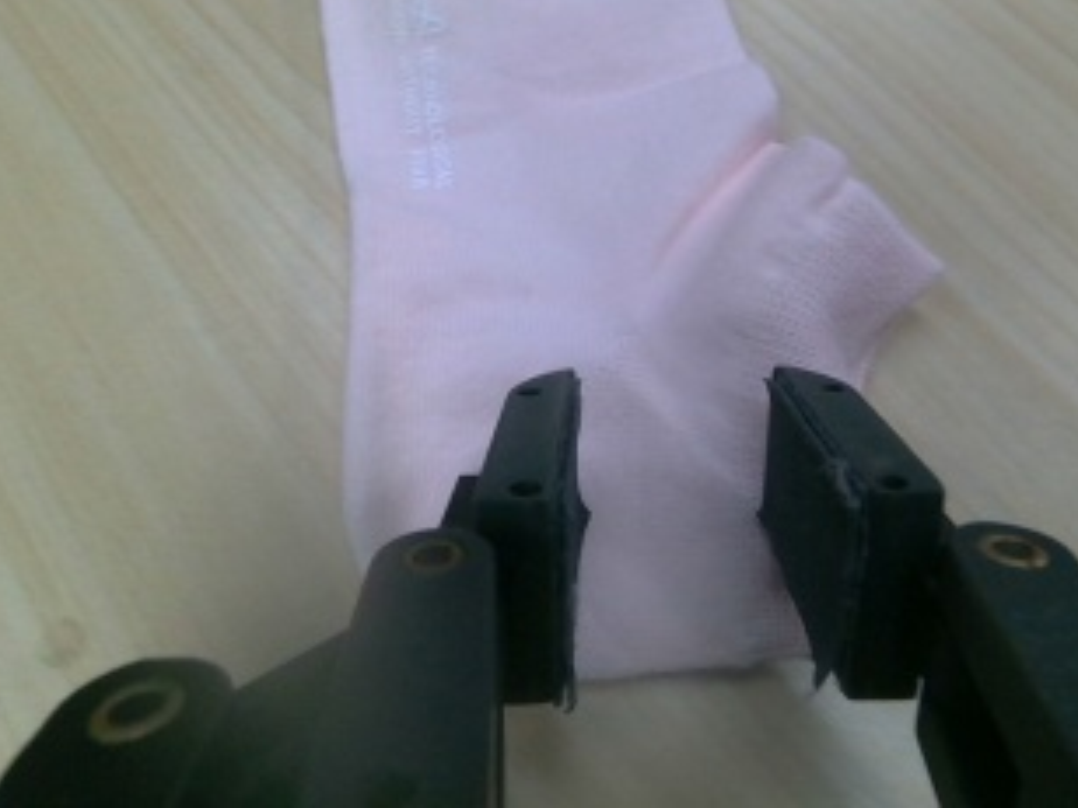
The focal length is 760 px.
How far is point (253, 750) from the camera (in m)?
0.06
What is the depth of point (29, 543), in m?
0.11
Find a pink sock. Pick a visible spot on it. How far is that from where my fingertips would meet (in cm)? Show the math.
Where the fingertips would meet: pixel (668, 432), depth: about 11.2 cm
Pink sock: pixel (596, 229), depth: about 13.3 cm
Ahead = object depth - fingertip depth = 13.3 - 11.2 = 2.1 cm
Right of the fingertips: about -1.1 cm
Down from the fingertips: about -3.4 cm
Distance = sqrt(ahead^2 + right^2 + down^2) = sqrt(2.1^2 + (-1.1)^2 + (-3.4)^2) = 4.1 cm
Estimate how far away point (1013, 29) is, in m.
0.16
